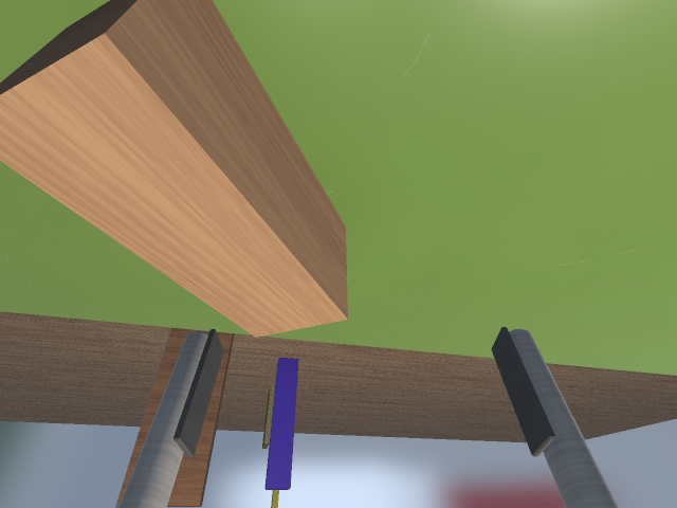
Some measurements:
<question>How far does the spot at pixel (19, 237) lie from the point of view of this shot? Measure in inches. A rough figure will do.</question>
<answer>7 inches</answer>
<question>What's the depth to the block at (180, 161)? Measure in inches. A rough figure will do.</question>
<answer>3 inches</answer>
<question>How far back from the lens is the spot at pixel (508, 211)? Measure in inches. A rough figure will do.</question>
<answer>7 inches</answer>
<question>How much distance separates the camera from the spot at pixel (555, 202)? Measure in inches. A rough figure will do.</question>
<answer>6 inches</answer>
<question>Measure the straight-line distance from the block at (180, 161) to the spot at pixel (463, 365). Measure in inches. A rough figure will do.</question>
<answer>102 inches</answer>
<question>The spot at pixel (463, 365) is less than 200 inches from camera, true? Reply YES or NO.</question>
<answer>YES</answer>
